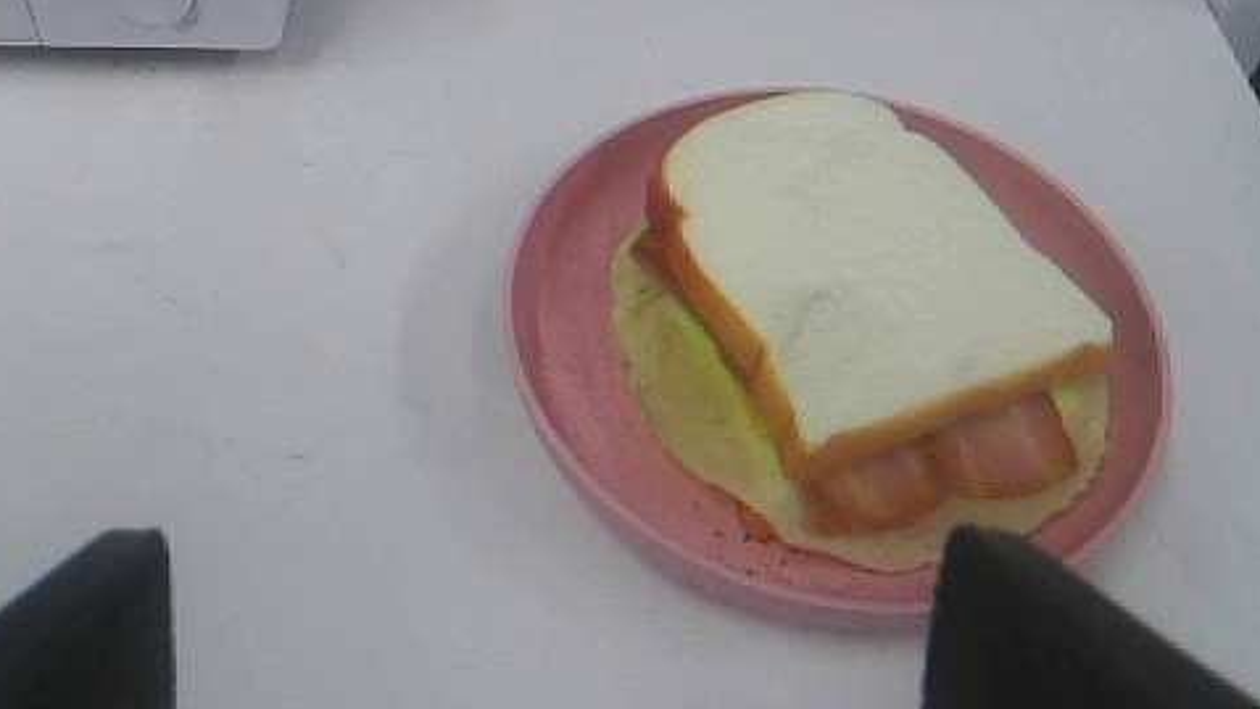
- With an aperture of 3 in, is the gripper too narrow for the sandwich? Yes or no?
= Yes.
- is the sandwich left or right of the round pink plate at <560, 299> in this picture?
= right
